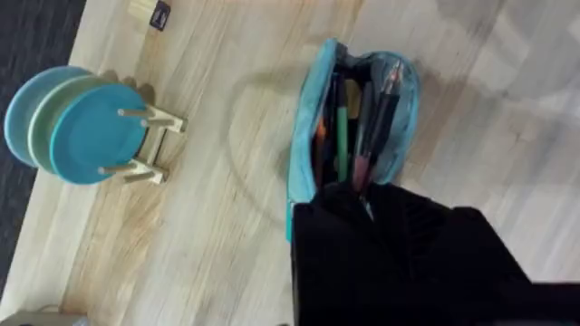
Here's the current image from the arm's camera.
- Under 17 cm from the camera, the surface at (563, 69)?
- no
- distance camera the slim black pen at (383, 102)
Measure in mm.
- 306 mm
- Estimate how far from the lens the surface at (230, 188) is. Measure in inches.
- 16 in
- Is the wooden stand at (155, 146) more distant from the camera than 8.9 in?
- yes
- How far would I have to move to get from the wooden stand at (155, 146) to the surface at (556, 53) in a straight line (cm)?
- 46 cm
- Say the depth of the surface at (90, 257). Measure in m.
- 0.44 m
